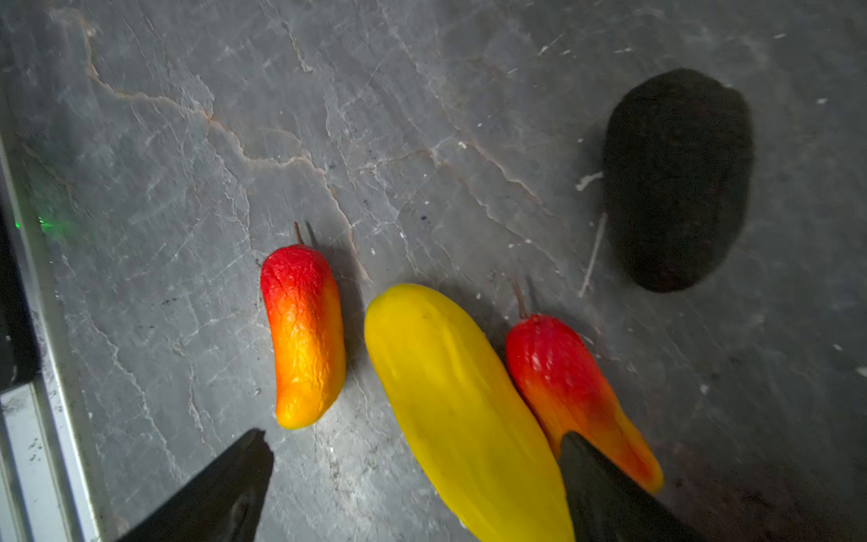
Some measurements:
1. Which sideways direction is toward the thin white scrap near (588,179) for the gripper, left or right?
A. right B. left
A.
2. Gripper needs clearance from the long yellow fruit near (474,433). Right or left?
A. left B. right
A.
3. Regarding the picture, is the thin white scrap down or up from the long yellow fruit near (474,433)?
A. up B. down
A.
